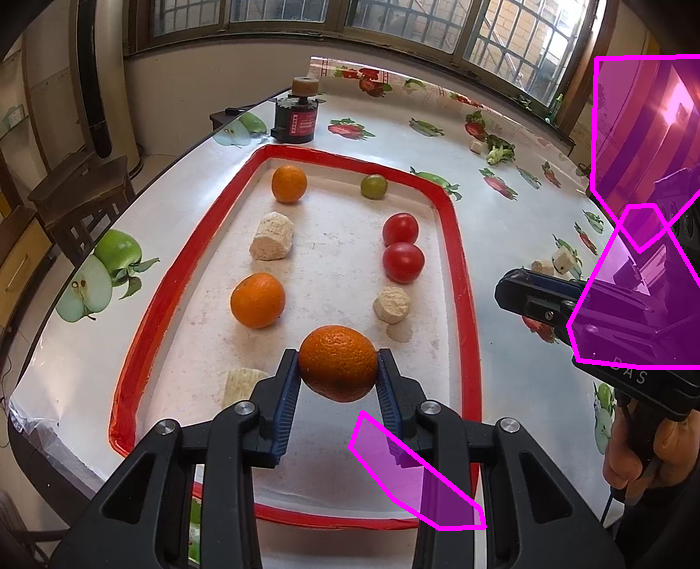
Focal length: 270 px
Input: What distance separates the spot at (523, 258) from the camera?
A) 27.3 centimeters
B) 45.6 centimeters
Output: A
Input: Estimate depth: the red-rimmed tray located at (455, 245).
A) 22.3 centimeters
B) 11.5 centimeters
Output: A
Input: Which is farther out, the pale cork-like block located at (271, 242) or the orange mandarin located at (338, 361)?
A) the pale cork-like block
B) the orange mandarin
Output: A
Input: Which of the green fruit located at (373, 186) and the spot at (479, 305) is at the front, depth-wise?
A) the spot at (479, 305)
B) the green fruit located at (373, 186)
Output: A
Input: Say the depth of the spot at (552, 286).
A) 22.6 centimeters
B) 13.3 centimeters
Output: B
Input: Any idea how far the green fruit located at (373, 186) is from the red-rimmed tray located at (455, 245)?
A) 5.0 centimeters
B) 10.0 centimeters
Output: B
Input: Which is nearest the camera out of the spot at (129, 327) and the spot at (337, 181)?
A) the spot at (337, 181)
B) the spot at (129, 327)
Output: B
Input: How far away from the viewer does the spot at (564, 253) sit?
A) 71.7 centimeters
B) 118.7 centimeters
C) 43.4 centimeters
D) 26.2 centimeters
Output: D
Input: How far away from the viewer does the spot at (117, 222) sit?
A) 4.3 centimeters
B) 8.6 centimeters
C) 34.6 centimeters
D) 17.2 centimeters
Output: D
